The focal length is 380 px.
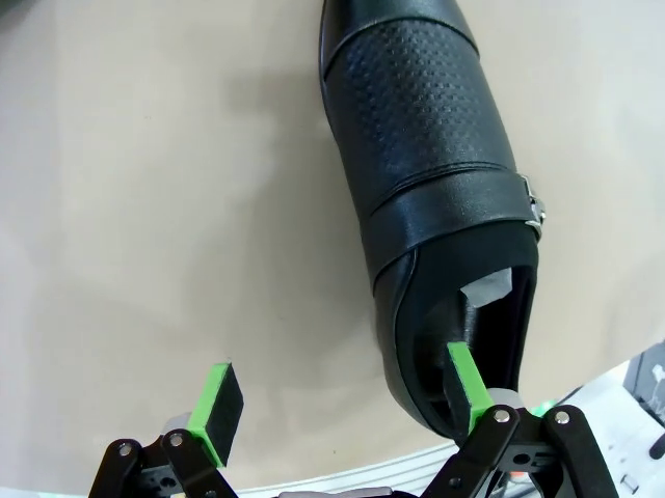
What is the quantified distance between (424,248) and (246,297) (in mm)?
122

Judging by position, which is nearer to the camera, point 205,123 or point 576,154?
point 205,123

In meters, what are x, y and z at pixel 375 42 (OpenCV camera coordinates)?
(0.018, -0.092, 0.144)

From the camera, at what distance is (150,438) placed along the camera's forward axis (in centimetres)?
24.0

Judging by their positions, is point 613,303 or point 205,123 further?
point 613,303

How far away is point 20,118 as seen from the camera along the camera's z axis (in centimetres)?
15.7

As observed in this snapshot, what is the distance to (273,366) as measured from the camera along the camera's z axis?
0.777 ft

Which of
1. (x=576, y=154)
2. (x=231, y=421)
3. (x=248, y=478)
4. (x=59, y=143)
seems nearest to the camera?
(x=231, y=421)

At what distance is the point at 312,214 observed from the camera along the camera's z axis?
21.0 centimetres

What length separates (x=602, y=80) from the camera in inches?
8.41

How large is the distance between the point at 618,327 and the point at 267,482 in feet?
1.195

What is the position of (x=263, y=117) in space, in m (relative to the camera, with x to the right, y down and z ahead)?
(-0.037, -0.073, 0.188)

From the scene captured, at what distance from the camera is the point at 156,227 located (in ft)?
0.641

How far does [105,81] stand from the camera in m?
0.164

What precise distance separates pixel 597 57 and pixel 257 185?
10.50 inches

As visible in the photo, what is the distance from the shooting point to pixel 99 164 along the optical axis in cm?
17.8

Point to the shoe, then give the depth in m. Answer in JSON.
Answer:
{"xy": [436, 197], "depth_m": 0.135}

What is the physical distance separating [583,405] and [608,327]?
256 millimetres
